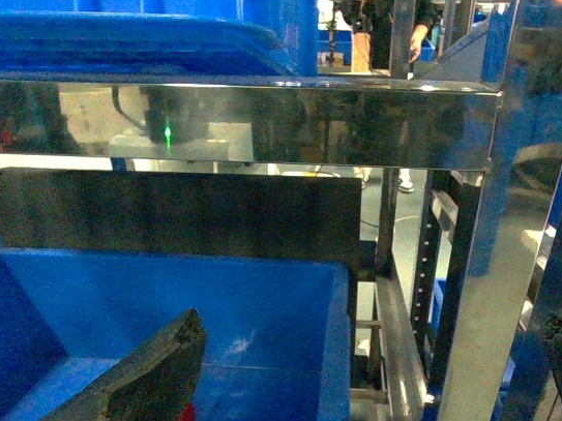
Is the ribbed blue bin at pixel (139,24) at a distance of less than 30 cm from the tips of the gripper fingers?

Yes.

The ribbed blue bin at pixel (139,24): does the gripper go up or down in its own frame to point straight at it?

Up.

